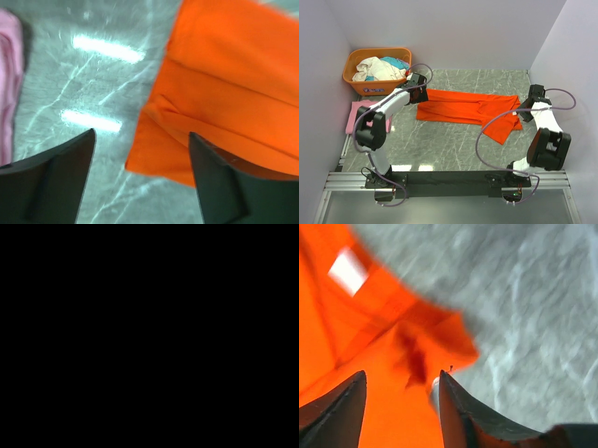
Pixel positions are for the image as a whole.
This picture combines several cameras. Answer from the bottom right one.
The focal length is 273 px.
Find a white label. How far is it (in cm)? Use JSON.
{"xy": [348, 270], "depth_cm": 20.7}
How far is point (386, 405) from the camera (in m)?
0.25
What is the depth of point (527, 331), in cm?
21.2
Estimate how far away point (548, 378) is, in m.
0.23
